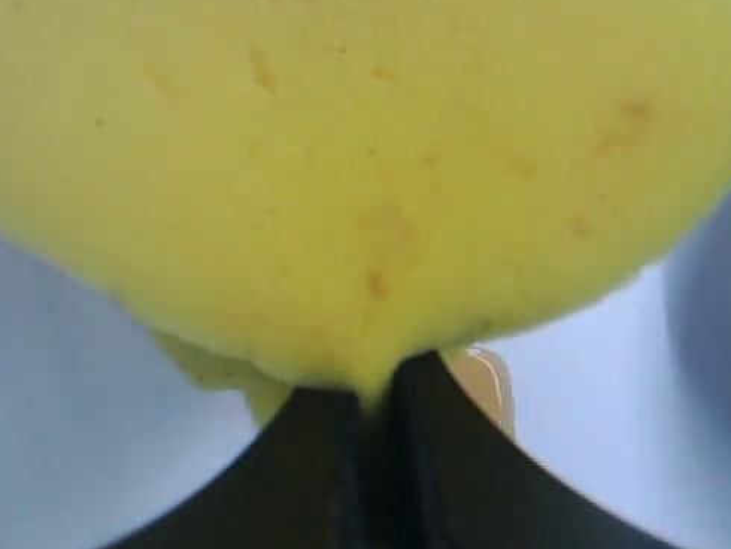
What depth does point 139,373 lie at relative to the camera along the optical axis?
20.5cm

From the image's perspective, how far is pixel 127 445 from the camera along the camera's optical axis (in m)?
0.21

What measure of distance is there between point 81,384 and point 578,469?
0.15 m

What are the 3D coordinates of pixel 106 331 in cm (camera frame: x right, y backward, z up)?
(-6.9, -20.0, -1.5)

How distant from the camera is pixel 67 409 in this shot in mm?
205

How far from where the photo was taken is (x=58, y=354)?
199mm

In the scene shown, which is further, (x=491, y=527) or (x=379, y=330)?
(x=379, y=330)

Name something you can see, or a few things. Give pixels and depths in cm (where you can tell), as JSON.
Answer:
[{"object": "yellow sponge", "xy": [342, 120]}, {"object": "spill", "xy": [485, 385], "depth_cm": 22.5}]

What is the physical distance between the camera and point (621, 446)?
240mm

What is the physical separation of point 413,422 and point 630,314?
6.16 inches

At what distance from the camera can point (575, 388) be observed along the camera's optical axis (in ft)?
0.76

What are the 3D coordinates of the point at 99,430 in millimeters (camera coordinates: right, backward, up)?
(-74, -209, -43)

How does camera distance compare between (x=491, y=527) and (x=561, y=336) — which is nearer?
(x=491, y=527)

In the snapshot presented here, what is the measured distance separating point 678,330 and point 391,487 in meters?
0.16

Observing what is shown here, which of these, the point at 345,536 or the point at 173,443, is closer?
the point at 345,536

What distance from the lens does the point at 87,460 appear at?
8.31 inches

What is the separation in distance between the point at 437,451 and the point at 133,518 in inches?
6.52

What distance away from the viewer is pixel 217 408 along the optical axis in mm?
213
